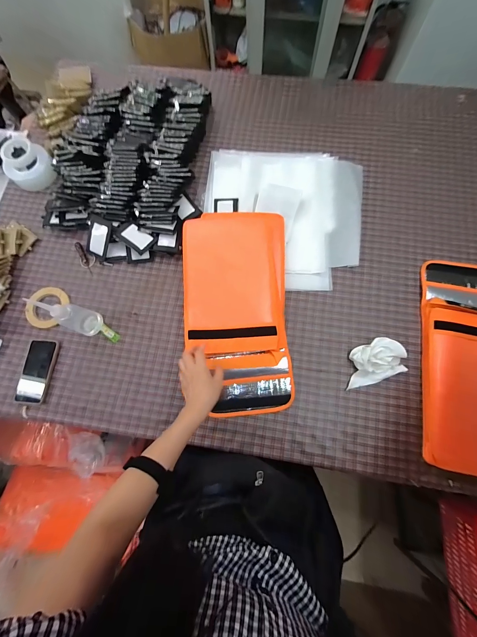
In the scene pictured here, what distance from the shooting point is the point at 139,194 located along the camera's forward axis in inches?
28.88

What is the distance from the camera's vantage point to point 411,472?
57.9cm

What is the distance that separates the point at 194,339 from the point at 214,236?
287mm

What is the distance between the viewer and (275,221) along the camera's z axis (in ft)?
2.285

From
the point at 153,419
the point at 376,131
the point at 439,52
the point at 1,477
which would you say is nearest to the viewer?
the point at 153,419

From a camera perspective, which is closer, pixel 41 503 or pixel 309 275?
pixel 309 275

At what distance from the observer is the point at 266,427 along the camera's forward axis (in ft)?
2.013

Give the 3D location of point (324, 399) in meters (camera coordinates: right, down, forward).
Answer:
(0.212, 0.198, 0.626)

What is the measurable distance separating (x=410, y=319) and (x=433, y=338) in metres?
0.070

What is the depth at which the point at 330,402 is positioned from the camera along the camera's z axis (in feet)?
2.043

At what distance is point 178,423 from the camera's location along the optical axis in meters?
0.470

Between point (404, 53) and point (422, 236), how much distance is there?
1353 millimetres

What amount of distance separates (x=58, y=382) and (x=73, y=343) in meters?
0.103

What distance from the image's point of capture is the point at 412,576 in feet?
3.208

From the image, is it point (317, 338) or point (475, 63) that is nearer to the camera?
point (317, 338)

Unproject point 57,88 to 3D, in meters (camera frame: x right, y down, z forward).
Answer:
(-0.556, -0.705, 0.781)

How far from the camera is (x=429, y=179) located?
768mm

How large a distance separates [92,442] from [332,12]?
84.97 inches

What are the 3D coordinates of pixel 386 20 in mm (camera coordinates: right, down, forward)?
(830, -1669, 1426)

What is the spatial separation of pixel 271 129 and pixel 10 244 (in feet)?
2.866

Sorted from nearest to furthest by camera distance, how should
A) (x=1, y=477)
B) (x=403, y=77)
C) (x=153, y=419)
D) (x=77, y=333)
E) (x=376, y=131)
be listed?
(x=153, y=419) < (x=77, y=333) < (x=376, y=131) < (x=1, y=477) < (x=403, y=77)

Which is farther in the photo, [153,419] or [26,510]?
[26,510]

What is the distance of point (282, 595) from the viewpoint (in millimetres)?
316
